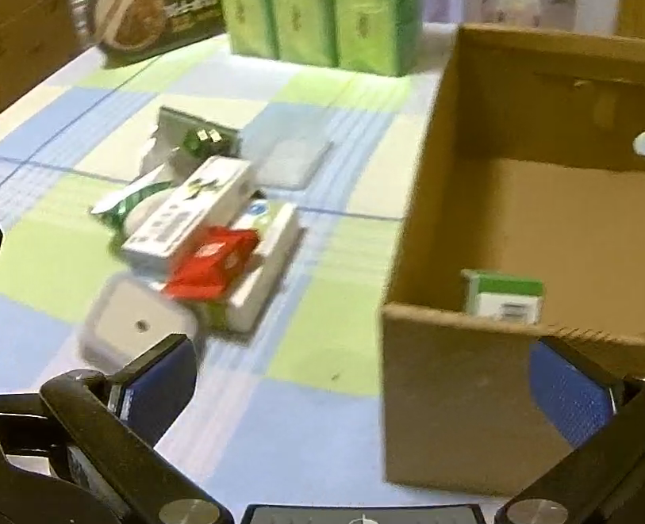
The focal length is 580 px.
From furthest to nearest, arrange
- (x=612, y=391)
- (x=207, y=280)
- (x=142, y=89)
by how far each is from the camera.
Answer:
(x=142, y=89) → (x=207, y=280) → (x=612, y=391)

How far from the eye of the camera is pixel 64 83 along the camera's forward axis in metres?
0.712

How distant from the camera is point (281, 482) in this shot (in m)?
0.302

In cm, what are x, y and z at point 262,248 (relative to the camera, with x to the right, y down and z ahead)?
(-4.2, -0.9, 41.3)

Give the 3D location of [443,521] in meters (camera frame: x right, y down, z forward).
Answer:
(0.013, 0.029, 0.060)

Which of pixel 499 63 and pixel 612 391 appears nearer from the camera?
pixel 612 391

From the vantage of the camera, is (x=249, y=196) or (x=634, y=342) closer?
(x=634, y=342)

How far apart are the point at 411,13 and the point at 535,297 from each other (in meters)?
0.488

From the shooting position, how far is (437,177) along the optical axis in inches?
15.34

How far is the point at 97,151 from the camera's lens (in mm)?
578

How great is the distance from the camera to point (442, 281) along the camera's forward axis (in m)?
0.402

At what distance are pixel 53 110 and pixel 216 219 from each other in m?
0.380

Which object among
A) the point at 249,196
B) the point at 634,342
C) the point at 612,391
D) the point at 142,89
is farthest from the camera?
the point at 142,89

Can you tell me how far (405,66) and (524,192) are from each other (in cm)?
25.8

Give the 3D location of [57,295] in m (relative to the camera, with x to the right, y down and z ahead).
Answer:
(-0.200, 0.028, 0.421)

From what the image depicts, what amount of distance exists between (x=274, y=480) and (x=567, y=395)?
0.231 m

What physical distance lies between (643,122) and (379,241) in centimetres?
25.1

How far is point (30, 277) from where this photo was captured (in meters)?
0.437

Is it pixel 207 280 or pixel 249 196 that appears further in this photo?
pixel 249 196

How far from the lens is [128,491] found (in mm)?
65

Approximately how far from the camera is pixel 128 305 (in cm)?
34.2

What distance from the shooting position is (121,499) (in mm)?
65
